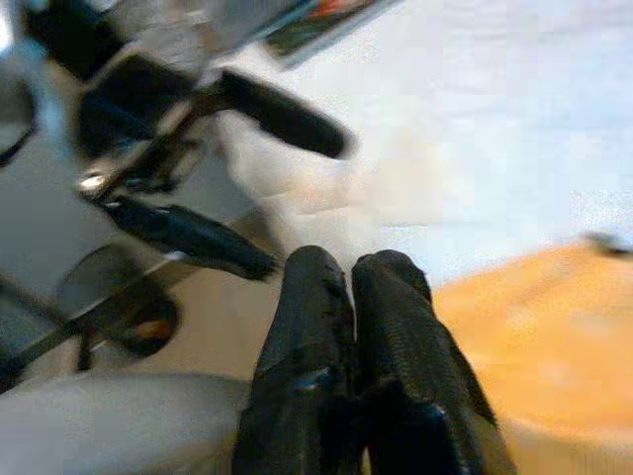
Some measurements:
(1) Roughly how far is the point at (525, 80) from the point at (167, 236) in the actual scene in mm? Roughly is fine. Just the number.
Solution: 281
(2) Does the point at (353, 83) or the point at (571, 149) sit farther from the camera?
Solution: point at (353, 83)
(3) What's the depth to the point at (428, 248) in mm? Roughly is fine. Just the number.
Solution: 245
(4) Which is closer to where the photo was taken from, the point at (525, 80) or the point at (167, 236)?
Solution: point at (167, 236)
(5) How much distance lies between the point at (353, 83) and the point at (428, 248), point to point in mm? Roughly is fine. Just the number.
Solution: 228
(6) For the point at (557, 317) and the point at (328, 231), which is farther from the camera?
Solution: point at (328, 231)
(7) How far do you reckon the point at (571, 149) is from the point at (557, 317) in mm? Roughly is fine. Just the number.
Solution: 113
